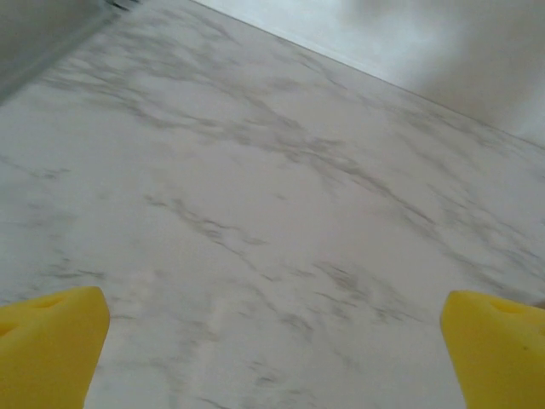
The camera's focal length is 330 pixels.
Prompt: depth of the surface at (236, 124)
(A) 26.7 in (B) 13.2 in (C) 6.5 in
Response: B

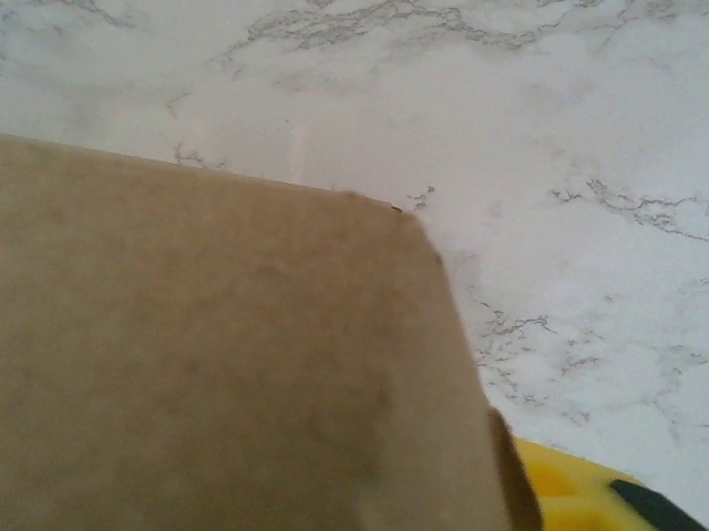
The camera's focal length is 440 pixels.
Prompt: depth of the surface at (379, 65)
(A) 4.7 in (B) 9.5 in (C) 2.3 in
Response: B

